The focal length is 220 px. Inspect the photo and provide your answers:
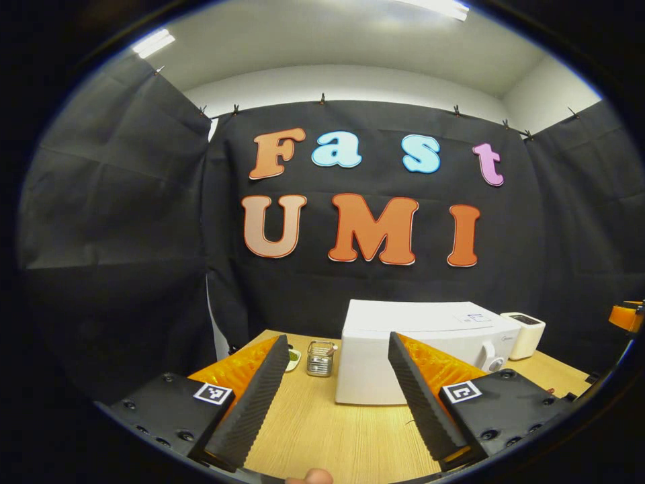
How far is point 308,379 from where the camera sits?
51.2 centimetres

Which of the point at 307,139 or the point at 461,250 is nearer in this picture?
the point at 461,250

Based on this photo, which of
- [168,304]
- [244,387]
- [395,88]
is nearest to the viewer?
[244,387]

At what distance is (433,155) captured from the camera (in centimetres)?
87.6

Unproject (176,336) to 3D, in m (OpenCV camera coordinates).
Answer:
(-0.679, 0.483, 0.729)

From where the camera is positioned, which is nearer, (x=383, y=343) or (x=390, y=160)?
(x=383, y=343)

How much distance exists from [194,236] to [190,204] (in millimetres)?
191

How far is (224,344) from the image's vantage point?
1.060m

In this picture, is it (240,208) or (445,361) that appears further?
(240,208)

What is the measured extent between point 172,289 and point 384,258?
951mm

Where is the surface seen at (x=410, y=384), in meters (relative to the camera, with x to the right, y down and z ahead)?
(0.046, 0.088, 0.085)

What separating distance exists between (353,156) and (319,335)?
96.6 cm

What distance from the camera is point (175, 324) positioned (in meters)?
0.746

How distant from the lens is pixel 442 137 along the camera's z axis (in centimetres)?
87.3

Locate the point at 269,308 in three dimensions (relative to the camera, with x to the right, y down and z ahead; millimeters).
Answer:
(-254, 356, 961)

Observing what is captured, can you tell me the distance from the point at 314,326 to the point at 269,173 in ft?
2.797

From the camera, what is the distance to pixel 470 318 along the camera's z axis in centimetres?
42.3

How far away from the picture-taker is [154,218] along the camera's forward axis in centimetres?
71.0

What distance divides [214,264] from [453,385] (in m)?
1.168

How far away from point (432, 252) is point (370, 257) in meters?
0.280

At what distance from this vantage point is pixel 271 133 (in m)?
1.007

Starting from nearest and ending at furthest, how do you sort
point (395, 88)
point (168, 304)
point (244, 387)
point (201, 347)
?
point (244, 387) < point (168, 304) < point (201, 347) < point (395, 88)

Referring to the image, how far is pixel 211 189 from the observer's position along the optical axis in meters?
1.048
